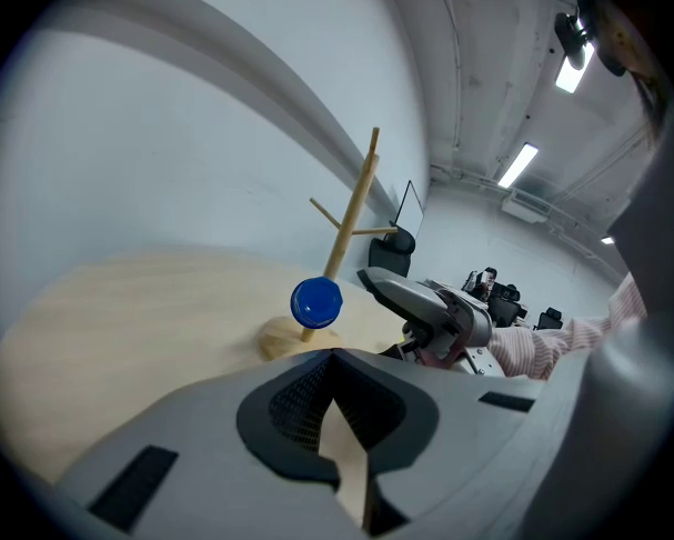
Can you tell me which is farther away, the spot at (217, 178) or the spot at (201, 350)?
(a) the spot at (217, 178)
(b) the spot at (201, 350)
a
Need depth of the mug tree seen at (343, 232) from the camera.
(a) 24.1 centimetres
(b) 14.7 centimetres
a
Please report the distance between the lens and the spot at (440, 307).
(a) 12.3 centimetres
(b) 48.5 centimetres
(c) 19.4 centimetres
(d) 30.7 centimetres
a
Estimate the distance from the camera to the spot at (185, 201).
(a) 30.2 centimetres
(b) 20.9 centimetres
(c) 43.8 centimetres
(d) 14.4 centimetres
c
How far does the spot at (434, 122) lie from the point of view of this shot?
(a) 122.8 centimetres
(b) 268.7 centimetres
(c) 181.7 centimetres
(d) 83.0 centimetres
c
